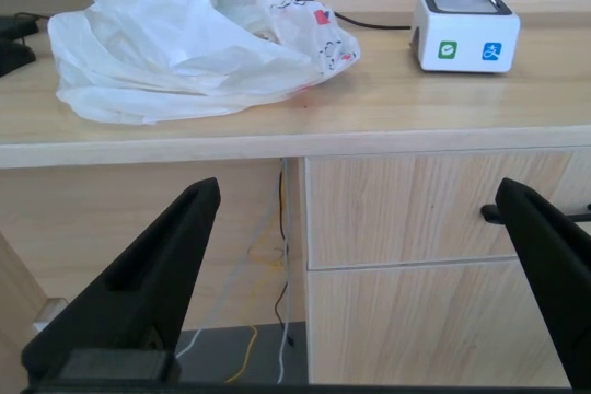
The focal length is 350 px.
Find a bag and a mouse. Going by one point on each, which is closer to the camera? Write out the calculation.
Bag: at (163, 59), depth ≈ 23.7 cm
Mouse: at (10, 55), depth ≈ 39.3 cm
Comparison: 23.7 < 39.3
Answer: bag
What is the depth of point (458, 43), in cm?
38.0
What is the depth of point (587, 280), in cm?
8.2
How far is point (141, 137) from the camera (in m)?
0.29
